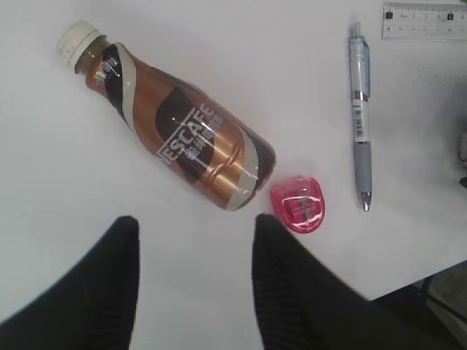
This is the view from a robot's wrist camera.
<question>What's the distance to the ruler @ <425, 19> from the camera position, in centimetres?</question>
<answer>About 34.8 centimetres.</answer>
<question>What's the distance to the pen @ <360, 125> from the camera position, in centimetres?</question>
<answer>About 33.9 centimetres.</answer>
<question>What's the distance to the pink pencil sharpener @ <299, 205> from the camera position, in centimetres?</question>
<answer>About 32.6 centimetres.</answer>
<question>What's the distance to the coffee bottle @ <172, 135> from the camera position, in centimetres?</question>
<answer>About 27.7 centimetres.</answer>
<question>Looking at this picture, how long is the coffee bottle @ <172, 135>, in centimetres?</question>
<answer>I make the coffee bottle @ <172, 135> about 16.4 centimetres.</answer>
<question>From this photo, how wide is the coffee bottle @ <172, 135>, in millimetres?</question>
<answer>50 millimetres</answer>
